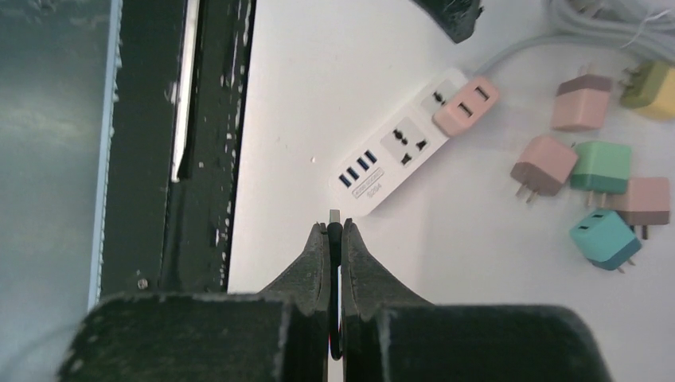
[request] Suppose the white power strip leans over sideways onto the pink cube-shaped USB charger plug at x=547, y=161. Which side of the white power strip should be propped, right or left, camera's view?
a. left b. right
[reply] b
[request] To avoid crossing, the arm entering from the image's right edge should take which object, the white power strip or the pink cube-shaped USB charger plug?
a. the white power strip b. the pink cube-shaped USB charger plug
[reply] b
